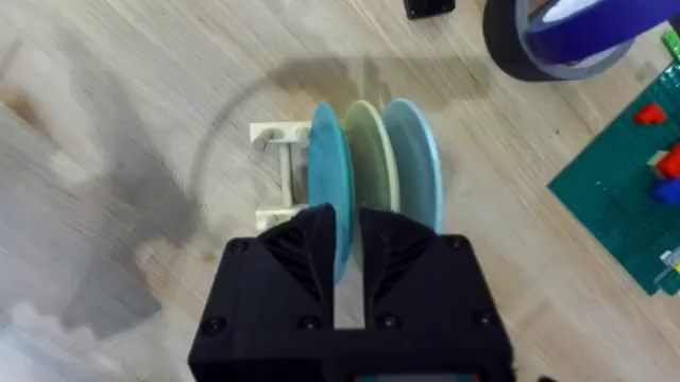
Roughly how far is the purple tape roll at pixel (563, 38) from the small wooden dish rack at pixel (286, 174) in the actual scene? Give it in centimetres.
Roughly 20.4 cm.

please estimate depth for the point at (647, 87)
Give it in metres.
Roughly 0.325 m.

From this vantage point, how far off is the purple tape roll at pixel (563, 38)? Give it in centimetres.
Roughly 21.5 cm.

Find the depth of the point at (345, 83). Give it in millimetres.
Roughly 299 mm.

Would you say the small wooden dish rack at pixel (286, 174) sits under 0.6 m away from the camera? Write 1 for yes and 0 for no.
1

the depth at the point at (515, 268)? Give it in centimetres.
Roughly 35.1 cm.

